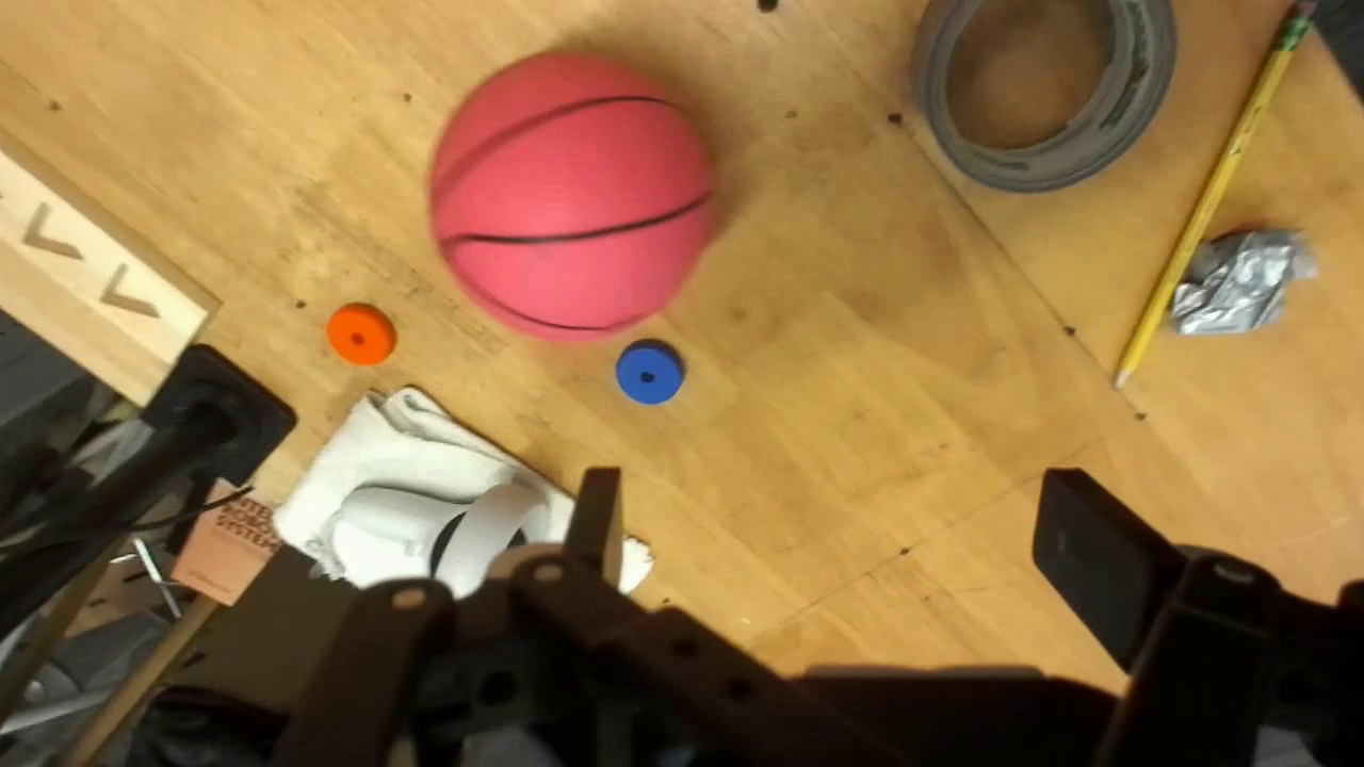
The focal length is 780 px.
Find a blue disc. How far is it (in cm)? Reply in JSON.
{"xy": [650, 371], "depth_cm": 43.2}
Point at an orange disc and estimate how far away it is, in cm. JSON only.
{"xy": [361, 335], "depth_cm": 45.4}
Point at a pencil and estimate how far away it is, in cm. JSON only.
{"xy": [1204, 209], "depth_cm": 34.9}
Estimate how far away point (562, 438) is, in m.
0.476
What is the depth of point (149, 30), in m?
0.382
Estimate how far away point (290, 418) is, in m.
0.492
